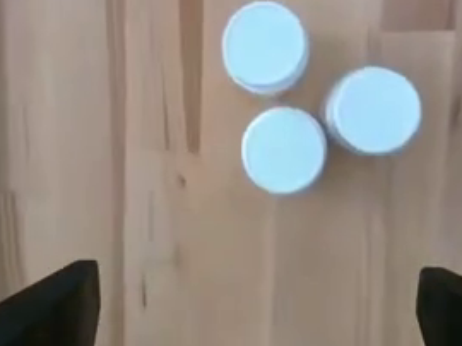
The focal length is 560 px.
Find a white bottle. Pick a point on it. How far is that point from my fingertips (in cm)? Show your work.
Where the fingertips would meet: pixel (269, 295), depth ≈ 11.0 cm
White bottle: pixel (372, 107), depth ≈ 23.6 cm
Forward = object depth - fingertip depth = 23.6 - 11.0 = 12.6 cm
Right of the fingertips ≈ 5.6 cm
Down from the fingertips ≈ -5.8 cm
Distance = √(forward² + right² + down²) = √(12.6² + 5.6² + (-5.8)²) = 15.0 cm
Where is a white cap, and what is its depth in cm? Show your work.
Location: (284, 144)
Opposite edges: (284, 107), (284, 194)
Size in pixels = 194 - 107 = 87 px
Physical size ≈ 3.8 cm
Distance from the camera = focal length × physical size / size in pixels = 560 × 3.8 / 87 = 24.5 cm
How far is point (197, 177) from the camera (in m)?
0.32
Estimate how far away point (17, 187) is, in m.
0.34
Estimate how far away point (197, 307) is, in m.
0.33
